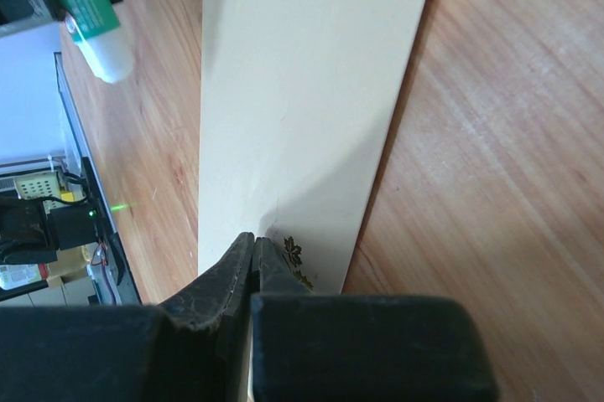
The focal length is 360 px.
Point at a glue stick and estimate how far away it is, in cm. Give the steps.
Position in the image: (94, 27)
Opposite edges: (77, 46), (120, 26)
Span in pixels = √((120 - 77)² + (46 - 26)²) = 47 px
Physical span ≈ 1.8 cm
Depth = focal length · physical span / span in pixels = 360 · 1.8 / 47 = 13.8 cm
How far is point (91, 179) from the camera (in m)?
0.537
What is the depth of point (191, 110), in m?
0.193
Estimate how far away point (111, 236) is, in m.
0.498
